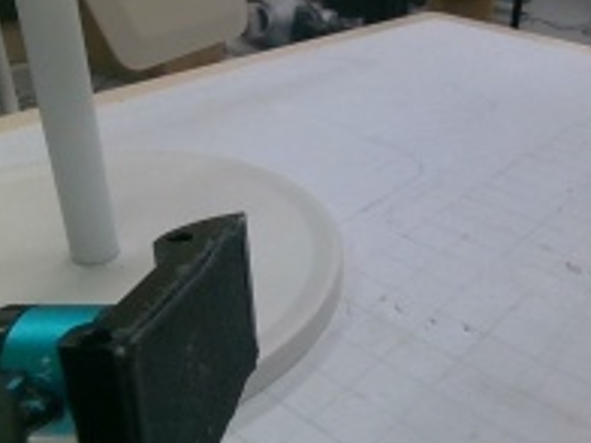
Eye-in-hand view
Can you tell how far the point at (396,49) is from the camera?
about 0.62 metres
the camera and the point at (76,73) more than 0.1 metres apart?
yes
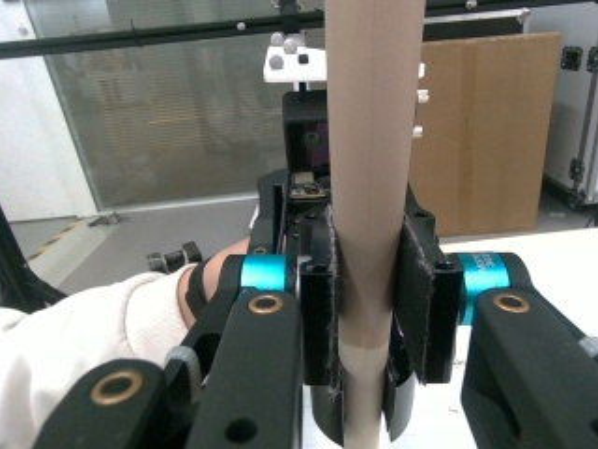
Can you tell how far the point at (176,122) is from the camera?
about 2.68 metres
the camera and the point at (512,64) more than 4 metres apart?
no
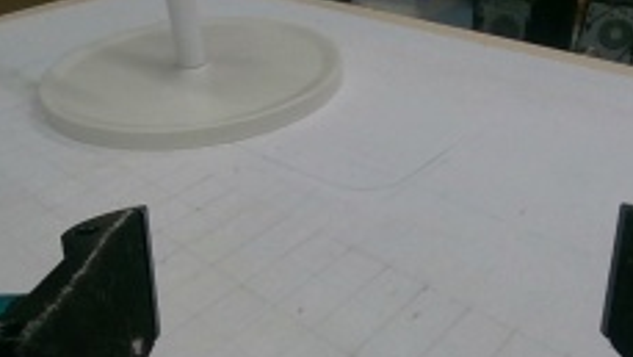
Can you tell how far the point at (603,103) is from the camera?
about 0.38 metres
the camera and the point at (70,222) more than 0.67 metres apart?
no
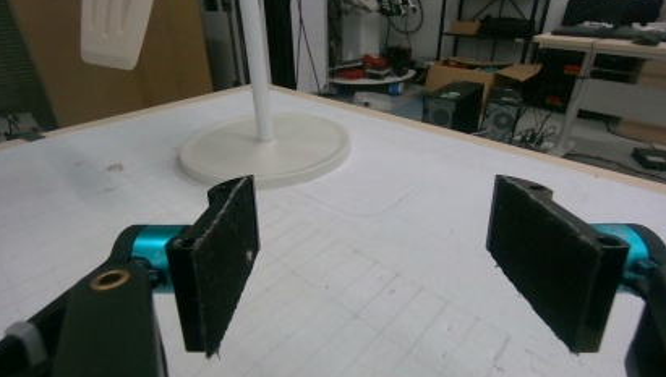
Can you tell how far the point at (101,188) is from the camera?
about 0.37 metres
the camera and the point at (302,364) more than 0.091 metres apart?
yes
